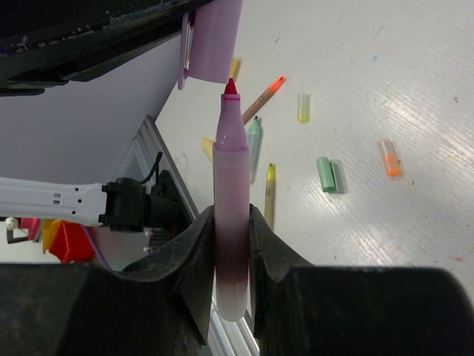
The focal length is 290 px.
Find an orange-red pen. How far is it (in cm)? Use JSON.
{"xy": [269, 93], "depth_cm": 44.6}
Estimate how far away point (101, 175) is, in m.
0.79
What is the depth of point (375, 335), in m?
0.03
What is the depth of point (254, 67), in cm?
48.7
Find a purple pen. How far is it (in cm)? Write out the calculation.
Position in the image: (231, 152)
Opposite edges: (214, 199), (249, 199)
Apparent size = 249 − 214 = 35 px
True size ≈ 1.4 cm
Depth = focal length × true size / apparent size = 290 × 1.4 / 35 = 11.6 cm
